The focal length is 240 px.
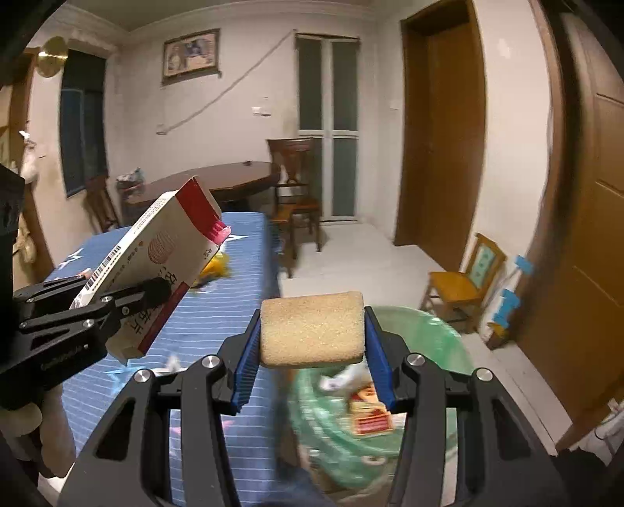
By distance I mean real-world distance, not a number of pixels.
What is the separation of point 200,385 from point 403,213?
2094 millimetres

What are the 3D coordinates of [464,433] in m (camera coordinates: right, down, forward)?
(0.048, 0.056, 0.049)

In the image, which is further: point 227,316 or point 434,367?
point 227,316

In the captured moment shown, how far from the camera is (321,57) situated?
172.0cm

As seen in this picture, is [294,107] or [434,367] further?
[294,107]

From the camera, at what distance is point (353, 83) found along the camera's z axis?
189.1 cm

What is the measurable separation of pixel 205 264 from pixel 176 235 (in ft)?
0.103

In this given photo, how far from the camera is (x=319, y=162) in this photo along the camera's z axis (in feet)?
7.441

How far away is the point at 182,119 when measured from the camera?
172.9cm

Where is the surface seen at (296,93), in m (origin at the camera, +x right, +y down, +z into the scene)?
(-0.170, -1.532, 1.840)

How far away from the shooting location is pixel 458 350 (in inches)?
11.07

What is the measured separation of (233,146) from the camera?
1.970 meters

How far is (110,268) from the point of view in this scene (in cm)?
10.3

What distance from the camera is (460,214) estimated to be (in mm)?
1432

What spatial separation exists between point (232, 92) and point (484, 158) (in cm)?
207.0

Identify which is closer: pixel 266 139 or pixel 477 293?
pixel 477 293

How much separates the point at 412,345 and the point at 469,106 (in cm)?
157.7

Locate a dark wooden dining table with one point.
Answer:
(210, 181)
